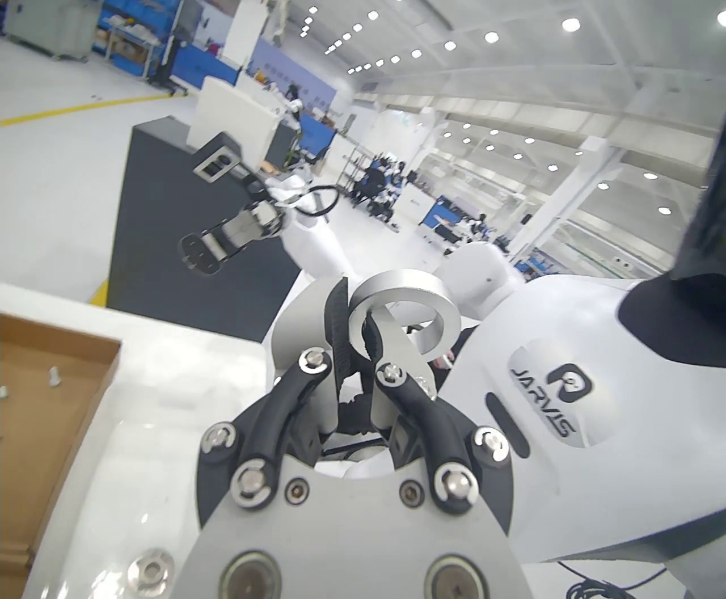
What distance separates the spot at pixel (509, 106) from the camera (centimetres)? About 604 cm
Which one is deeper in the image, the spot at pixel (564, 55) or the spot at pixel (260, 296)? The spot at pixel (564, 55)
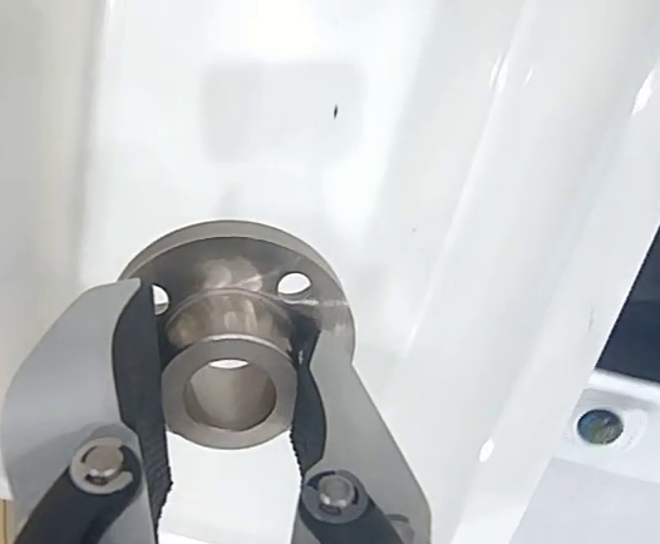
What distance separates the flanged metal hub located at (230, 315) from the camera (centimetres)? About 13 cm
Which one is deeper in the image, the spot at pixel (240, 500) or the spot at pixel (418, 248)? The spot at pixel (418, 248)
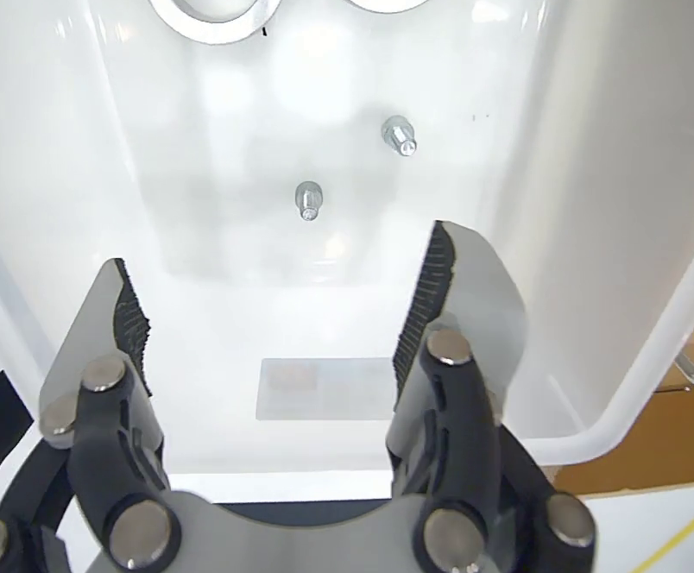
What distance separates the small sticker located at (323, 388) from the camera (centimetres)? About 17 cm
Which one is deeper in the image, the spot at pixel (491, 207) or the spot at pixel (115, 96)? The spot at pixel (491, 207)
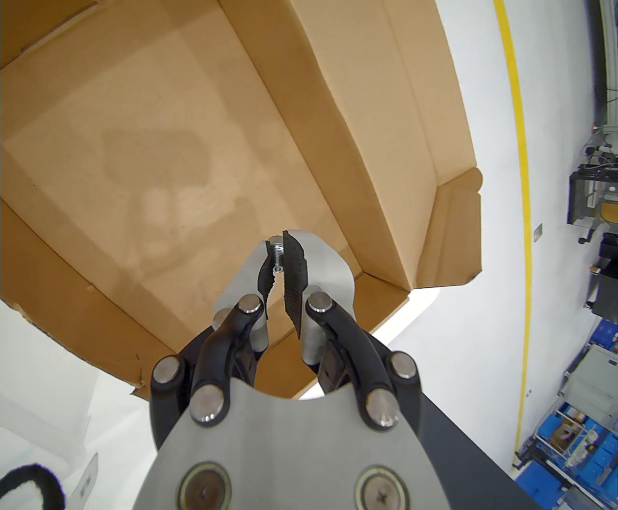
What distance separates the small silvery threaded metal screw located at (276, 251) from the camera (centimetres)? About 13 cm
Which one is deeper in the image, the spot at pixel (490, 212) or the spot at pixel (54, 321)? The spot at pixel (490, 212)
